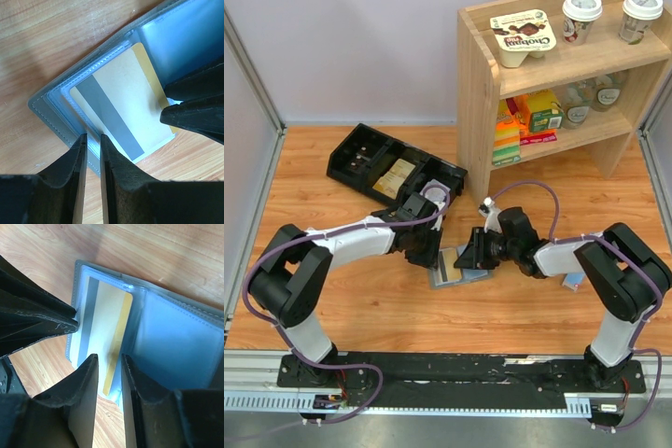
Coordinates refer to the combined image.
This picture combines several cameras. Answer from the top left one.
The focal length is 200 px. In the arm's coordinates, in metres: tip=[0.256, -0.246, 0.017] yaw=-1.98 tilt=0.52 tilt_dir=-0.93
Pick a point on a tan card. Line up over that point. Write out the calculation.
Tan card: pixel (118, 107)
Spot straight below the gripper: (89, 130)
Offset right in the image ≈ 0.016 m
Offset up in the image ≈ 0.024 m
Image right, in the arm's axes = (cos(yaw), sin(yaw)) = (cos(-1.98), sin(-1.98)) = (-0.398, -0.917)
Image up, in the arm's axes = (-sin(yaw), cos(yaw)) = (0.917, -0.398)
Move = offset right · image right + offset up · image up = 0.016 · (-0.398, -0.917) + 0.024 · (0.917, -0.398) = (0.016, -0.024) m
New position = tip + move = (0.256, -0.246) + (0.016, -0.024) = (0.272, -0.270) m
Distance to move = √(0.016² + (-0.024)²) = 0.029 m
Lined up before moving (within 0.02 m)? 0.029 ≥ 0.02, so no
